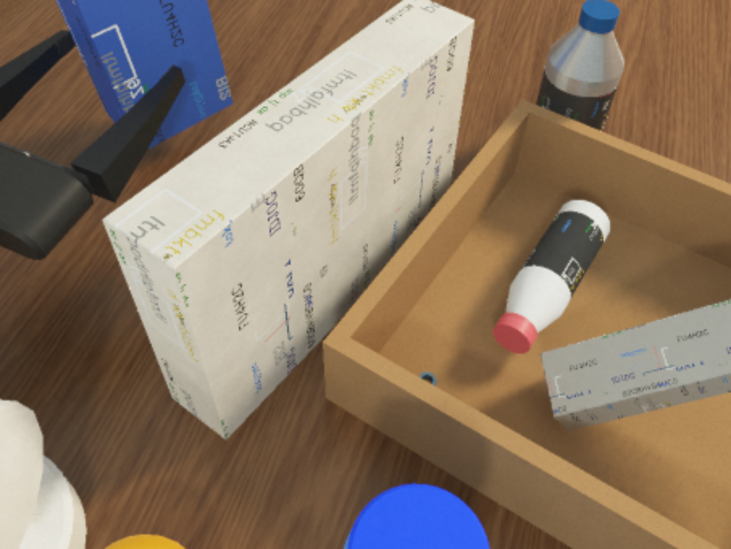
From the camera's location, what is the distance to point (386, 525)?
0.33 metres

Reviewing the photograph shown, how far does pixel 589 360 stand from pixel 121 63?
41.3 centimetres

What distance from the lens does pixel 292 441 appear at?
0.51m

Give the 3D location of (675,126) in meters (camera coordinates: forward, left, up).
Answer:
(0.720, -0.315, 0.150)

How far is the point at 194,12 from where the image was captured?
1.874ft

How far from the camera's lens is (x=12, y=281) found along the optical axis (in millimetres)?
590

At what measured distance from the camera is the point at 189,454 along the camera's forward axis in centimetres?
50.3

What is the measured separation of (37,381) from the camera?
53.6 cm

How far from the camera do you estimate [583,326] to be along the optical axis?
0.57 m

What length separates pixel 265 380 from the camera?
51.3 cm

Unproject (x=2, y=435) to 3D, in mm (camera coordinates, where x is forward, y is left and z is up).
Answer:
(369, 180, -79)

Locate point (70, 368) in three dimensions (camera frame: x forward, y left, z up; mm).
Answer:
(543, 216, -69)

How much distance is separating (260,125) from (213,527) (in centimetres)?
25.6

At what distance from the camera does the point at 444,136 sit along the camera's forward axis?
55.7cm
